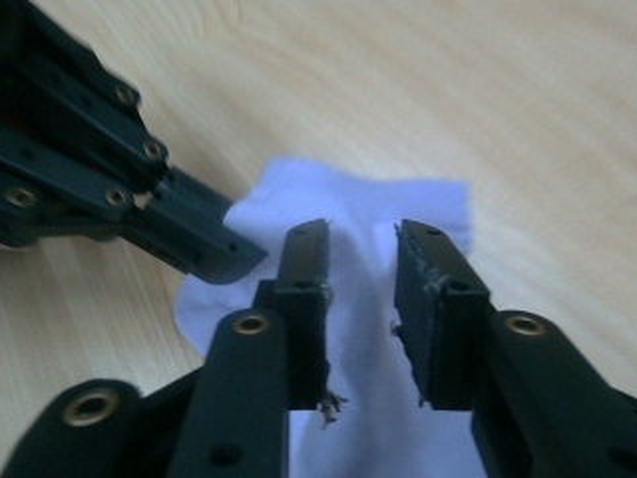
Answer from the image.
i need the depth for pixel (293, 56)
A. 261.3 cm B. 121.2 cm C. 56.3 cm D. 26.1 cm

D

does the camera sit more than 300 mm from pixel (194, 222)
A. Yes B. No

B

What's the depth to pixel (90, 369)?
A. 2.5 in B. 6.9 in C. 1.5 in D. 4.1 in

B

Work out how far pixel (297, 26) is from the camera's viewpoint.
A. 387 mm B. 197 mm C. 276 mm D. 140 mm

C

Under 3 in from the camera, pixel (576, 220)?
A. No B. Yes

A

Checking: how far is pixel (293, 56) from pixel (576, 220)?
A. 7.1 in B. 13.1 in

A

